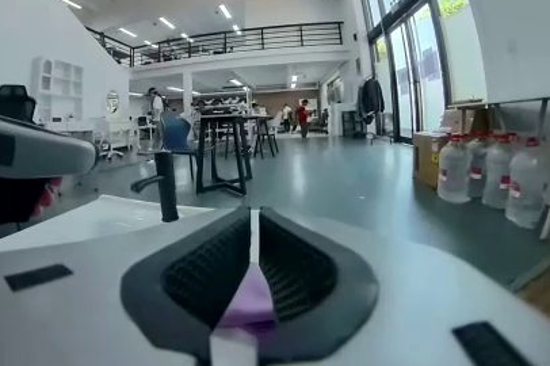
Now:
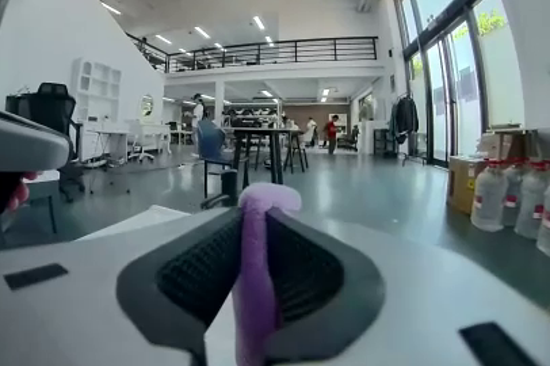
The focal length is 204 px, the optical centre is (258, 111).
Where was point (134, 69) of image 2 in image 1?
[97, 65]
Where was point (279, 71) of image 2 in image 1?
[247, 59]
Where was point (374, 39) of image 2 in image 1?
[339, 24]
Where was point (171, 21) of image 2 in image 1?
[134, 12]
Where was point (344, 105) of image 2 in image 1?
[313, 89]
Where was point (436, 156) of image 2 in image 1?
[403, 134]
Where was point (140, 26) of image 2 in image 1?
[101, 20]
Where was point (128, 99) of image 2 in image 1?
[91, 96]
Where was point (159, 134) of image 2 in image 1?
[127, 131]
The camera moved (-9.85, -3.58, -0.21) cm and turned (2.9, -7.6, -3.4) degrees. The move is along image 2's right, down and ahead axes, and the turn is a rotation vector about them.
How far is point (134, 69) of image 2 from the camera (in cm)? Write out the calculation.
Match in image 1: (97, 65)
Lens distortion: too large to triangulate
Depth by eye ≈ 437.0 cm
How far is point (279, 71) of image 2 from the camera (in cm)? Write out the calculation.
Match in image 1: (247, 59)
Lens distortion: small
Without the rotation = (247, 59) rotated by (-2.9, 7.6, 3.4) degrees = (277, 70)
Parallax in x = 277 − 279 = -2 px, too small to triangulate
Depth by eye ≈ 625.6 cm
